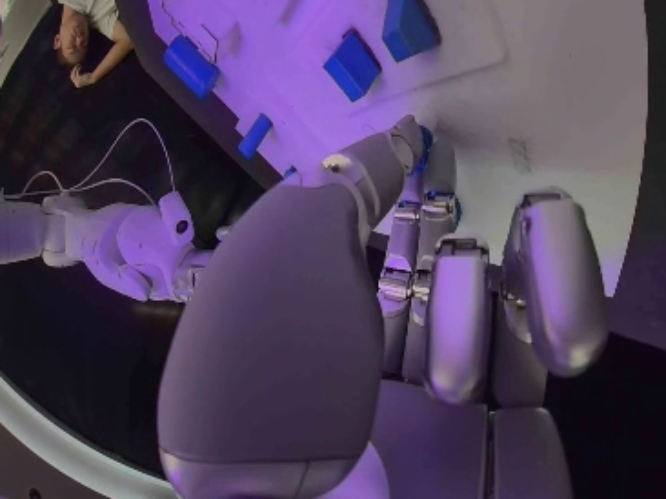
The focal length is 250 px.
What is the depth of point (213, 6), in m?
0.134
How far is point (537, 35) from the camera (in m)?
0.061
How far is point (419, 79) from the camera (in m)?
0.105
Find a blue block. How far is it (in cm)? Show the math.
Position in the image: (352, 64)
Endpoints: (339, 48), (370, 87)
Size in the image = sqrt((370 - 339)^2 + (87 - 48)^2) = 50 px
Real size: about 2.0 cm
Depth = focal length * real size / size in the image = 250 * 2.0 / 50 = 10.0 cm
